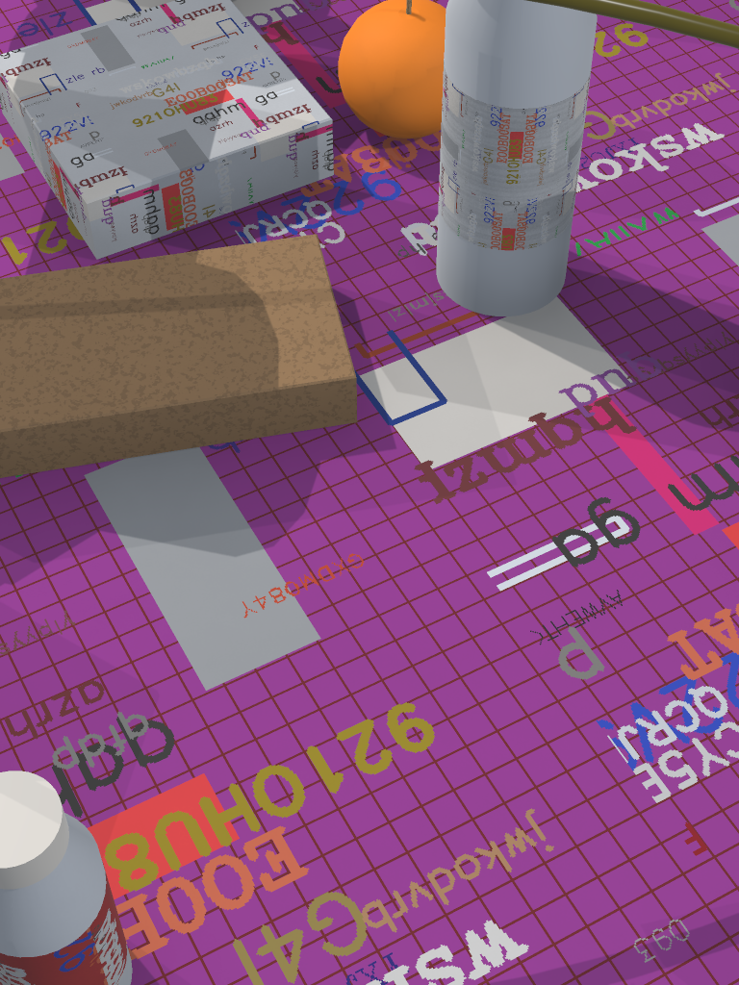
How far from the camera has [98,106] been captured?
766 mm

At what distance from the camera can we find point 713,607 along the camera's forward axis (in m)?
0.623

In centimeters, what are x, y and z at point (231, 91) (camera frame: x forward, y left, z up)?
(77.2, 6.6, 19.3)

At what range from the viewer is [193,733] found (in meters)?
0.589

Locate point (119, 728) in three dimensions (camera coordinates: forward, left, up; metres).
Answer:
(0.590, 0.092, -0.087)

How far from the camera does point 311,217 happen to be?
768 millimetres

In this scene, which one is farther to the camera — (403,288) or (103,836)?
(403,288)

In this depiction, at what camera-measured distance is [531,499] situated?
2.157 ft

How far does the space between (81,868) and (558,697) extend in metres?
0.207

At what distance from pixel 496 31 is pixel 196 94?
0.205 metres

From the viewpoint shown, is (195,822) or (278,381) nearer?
(195,822)

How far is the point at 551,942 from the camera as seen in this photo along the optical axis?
0.537m

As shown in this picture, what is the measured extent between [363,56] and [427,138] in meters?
0.061

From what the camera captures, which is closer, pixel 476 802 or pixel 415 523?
pixel 476 802

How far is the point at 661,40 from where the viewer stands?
33.69 inches

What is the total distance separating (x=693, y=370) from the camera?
70.3cm

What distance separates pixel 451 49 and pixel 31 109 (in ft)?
0.764
